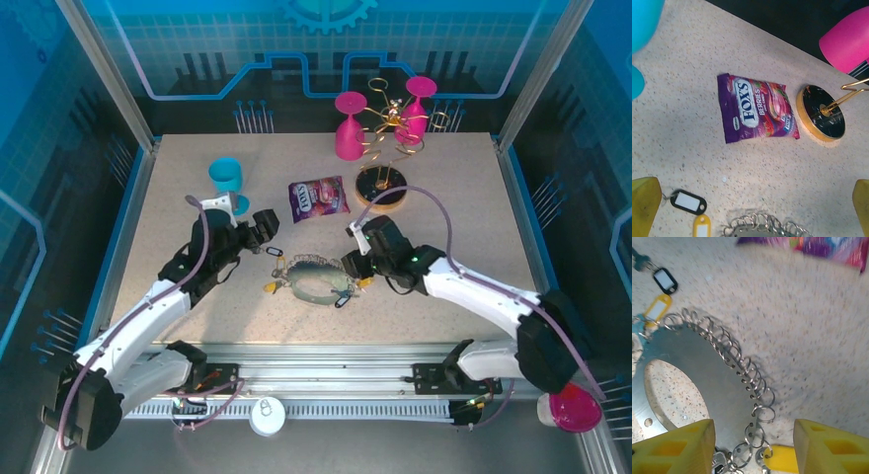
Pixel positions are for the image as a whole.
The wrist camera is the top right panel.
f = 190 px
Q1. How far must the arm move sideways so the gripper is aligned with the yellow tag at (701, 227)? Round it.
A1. Left: 0.07 m.

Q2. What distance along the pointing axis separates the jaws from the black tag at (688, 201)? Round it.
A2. About 0.10 m.

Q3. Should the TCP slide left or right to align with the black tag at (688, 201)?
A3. Left.

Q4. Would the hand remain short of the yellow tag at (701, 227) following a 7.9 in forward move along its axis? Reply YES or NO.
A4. NO.

